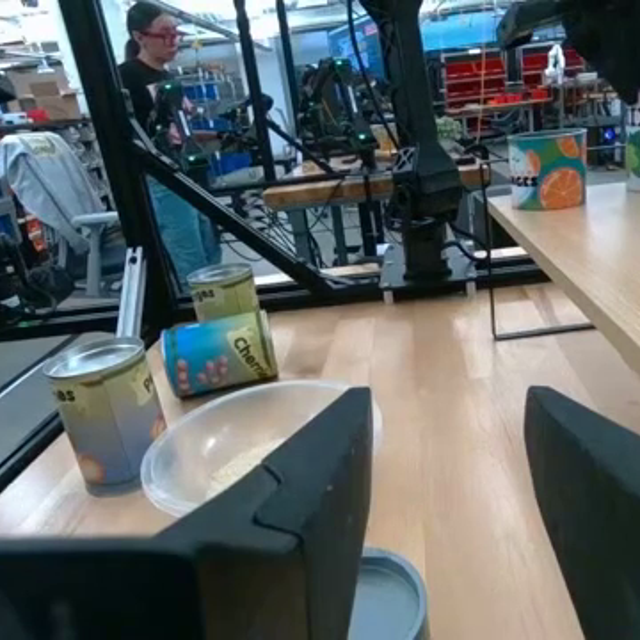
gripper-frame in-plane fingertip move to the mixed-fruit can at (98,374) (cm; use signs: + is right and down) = (-21.9, 11.8)
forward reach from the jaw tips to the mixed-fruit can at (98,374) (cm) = 25.7
